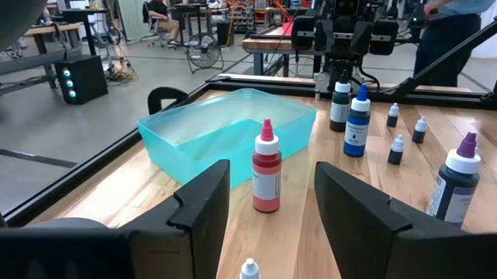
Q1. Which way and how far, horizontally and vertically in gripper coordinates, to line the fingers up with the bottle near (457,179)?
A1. It's 177 millimetres to the right and 76 millimetres down in the gripper's frame.

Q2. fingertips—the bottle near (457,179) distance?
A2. About 230 millimetres straight-line.

